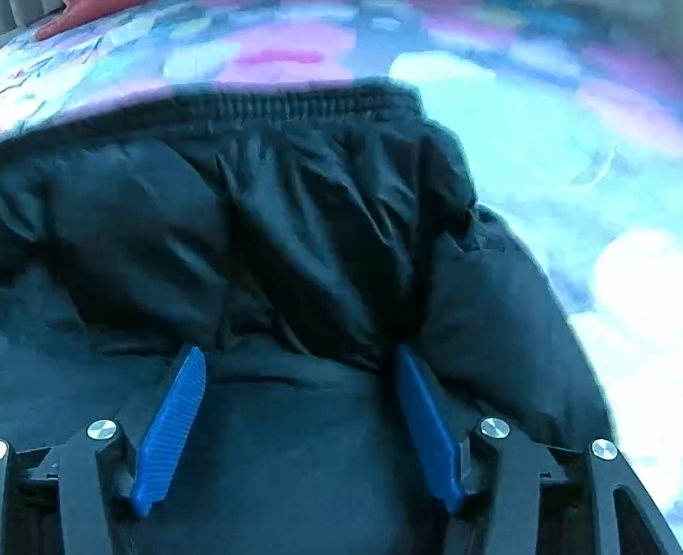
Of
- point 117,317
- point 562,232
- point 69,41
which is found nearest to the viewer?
point 117,317

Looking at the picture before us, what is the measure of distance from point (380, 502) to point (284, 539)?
0.025 metres

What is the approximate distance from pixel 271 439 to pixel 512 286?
3.11 inches

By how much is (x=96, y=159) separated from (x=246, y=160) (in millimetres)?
57

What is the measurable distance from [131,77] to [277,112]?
304 mm

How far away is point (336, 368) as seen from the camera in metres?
0.120

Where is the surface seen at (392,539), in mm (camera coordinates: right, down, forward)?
(14, 64, 80)

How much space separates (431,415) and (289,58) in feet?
1.046

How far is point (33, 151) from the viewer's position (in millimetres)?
119

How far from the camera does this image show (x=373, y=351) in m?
0.119

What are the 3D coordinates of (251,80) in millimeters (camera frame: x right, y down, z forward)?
(-69, -155, 278)

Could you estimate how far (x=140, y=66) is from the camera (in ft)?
1.114

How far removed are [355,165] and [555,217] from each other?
108 millimetres

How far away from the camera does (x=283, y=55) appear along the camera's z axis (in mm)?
310

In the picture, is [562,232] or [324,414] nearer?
[324,414]

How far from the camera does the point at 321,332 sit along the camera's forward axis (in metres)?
0.119

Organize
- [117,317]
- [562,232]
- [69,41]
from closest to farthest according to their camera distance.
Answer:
1. [117,317]
2. [562,232]
3. [69,41]

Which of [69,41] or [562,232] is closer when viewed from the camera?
[562,232]

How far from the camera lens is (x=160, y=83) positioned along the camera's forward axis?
0.967 feet

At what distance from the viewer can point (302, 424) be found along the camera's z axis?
0.349ft

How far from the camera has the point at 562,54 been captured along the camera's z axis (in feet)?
1.056

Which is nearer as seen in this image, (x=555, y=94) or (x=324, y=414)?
(x=324, y=414)

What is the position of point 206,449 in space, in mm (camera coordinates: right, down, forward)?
(-36, 48, 97)
